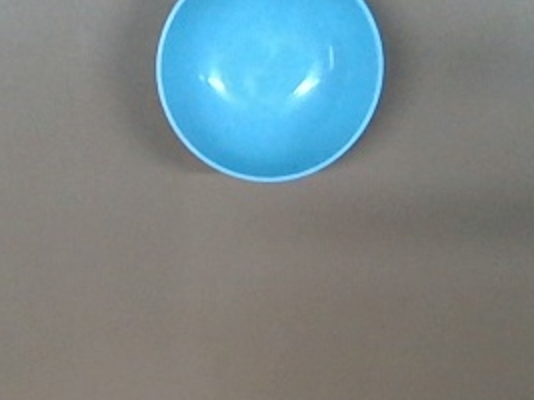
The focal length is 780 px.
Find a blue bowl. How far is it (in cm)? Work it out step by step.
Position in the image: (273, 59)
Endpoints: (157, 68), (383, 68)
Size in pixels = 383 - 157 = 226 px
Real size ≈ 13.6 cm
Distance = focal length * real size / size in pixels = 780 * 13.6 / 226 = 46.9 cm
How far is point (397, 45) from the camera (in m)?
0.51
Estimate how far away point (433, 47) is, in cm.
50.8
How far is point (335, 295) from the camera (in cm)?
56.8
